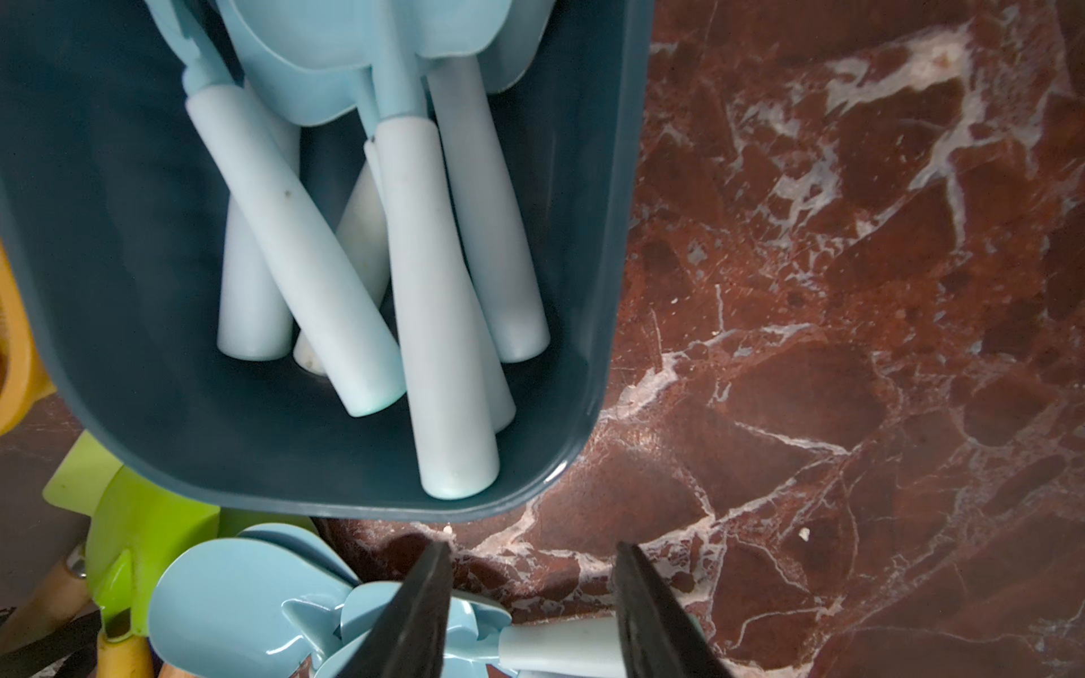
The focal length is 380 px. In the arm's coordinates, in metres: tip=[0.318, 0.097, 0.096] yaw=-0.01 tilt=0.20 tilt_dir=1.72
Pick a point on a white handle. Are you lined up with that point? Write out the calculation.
White handle: pixel (329, 302)
Spot straight below the gripper: (537, 498)
Error right in the picture ~ -0.070 m
Error up in the picture ~ 0.051 m
Picture right, in the arm's axes = (cos(yaw), sin(yaw)) = (cos(-0.01), sin(-0.01)) = (1.000, -0.010)
Picture up, in the arm's axes = (-sin(yaw), cos(yaw)) = (0.010, 1.000)
Move = error right * picture right + error up * picture up = -0.070 * (1.000, -0.010) + 0.051 * (0.010, 1.000) = (-0.069, 0.052) m
Goal = tip + move = (0.318, 0.097) + (-0.069, 0.052) = (0.249, 0.149) m
Length of the move = sqrt((-0.069)**2 + 0.052**2) = 0.086 m
Lined up (within 0.02 m)? 0.086 >= 0.02, so no
